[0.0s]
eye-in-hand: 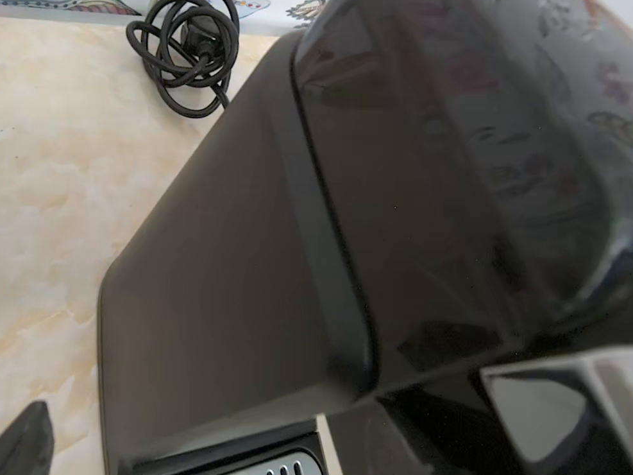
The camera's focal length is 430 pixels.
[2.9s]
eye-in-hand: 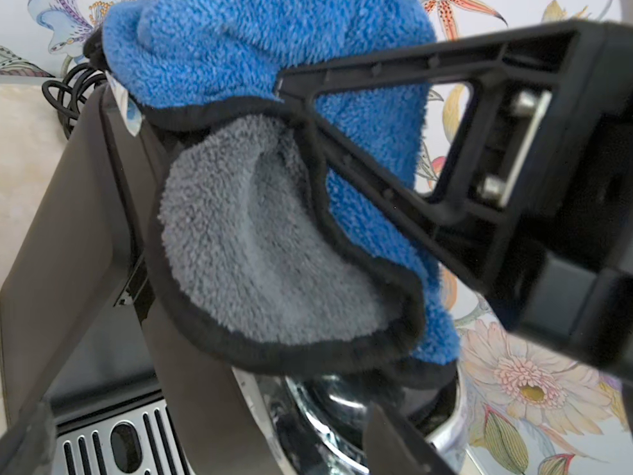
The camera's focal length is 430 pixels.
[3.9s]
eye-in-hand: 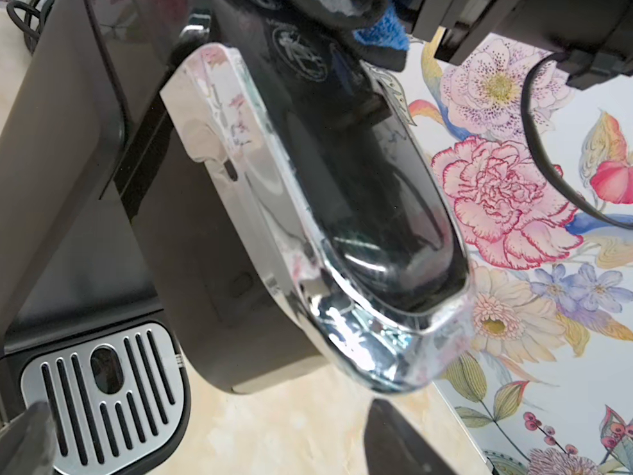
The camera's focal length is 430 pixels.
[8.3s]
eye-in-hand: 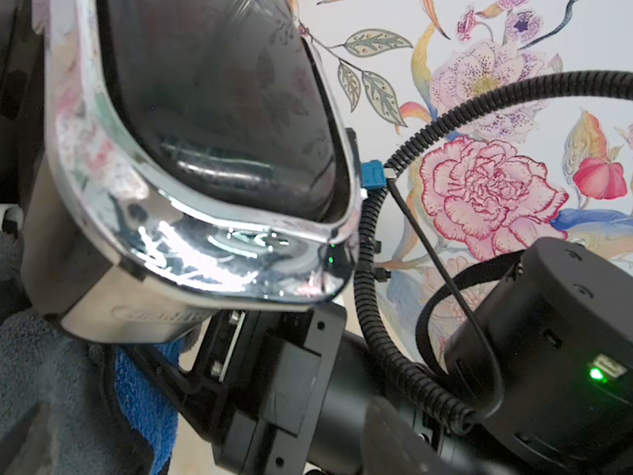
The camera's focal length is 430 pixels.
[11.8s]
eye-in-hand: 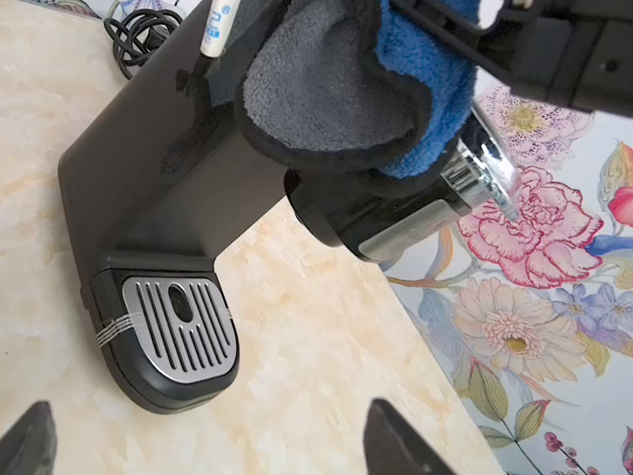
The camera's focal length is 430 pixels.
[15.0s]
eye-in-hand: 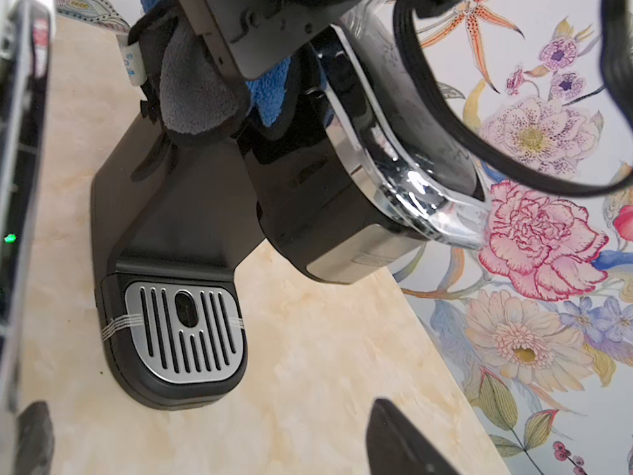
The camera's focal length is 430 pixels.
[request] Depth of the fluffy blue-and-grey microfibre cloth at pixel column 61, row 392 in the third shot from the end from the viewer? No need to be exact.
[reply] About 159 mm
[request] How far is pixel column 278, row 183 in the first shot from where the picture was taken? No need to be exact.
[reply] About 112 mm
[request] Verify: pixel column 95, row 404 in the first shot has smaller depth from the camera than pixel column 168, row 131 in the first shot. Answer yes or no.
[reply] Yes
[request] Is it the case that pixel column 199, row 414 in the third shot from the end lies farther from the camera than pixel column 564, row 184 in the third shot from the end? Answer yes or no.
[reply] No
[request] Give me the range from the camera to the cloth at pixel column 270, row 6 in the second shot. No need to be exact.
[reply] About 119 mm
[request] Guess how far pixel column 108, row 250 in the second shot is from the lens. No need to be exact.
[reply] About 158 mm
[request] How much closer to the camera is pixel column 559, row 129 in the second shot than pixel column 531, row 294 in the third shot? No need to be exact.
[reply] 461 mm
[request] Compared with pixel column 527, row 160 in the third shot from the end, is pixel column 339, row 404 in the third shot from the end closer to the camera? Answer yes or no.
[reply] Yes
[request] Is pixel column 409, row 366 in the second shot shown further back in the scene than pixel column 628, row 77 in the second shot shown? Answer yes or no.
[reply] Yes
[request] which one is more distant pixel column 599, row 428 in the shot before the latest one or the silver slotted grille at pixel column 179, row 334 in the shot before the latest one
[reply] Pixel column 599, row 428 in the shot before the latest one
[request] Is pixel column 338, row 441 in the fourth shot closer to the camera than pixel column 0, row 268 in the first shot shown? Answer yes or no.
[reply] Yes
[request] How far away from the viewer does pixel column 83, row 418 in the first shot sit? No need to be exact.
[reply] About 216 mm
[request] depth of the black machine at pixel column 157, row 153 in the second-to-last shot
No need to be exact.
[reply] About 235 mm
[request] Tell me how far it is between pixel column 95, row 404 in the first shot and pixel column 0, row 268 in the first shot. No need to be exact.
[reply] About 88 mm
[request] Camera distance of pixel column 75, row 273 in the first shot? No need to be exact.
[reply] About 238 mm
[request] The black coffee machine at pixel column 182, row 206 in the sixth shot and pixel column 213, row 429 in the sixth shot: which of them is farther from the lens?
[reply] Pixel column 213, row 429 in the sixth shot
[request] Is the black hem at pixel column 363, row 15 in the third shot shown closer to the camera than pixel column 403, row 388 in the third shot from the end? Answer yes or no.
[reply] Yes
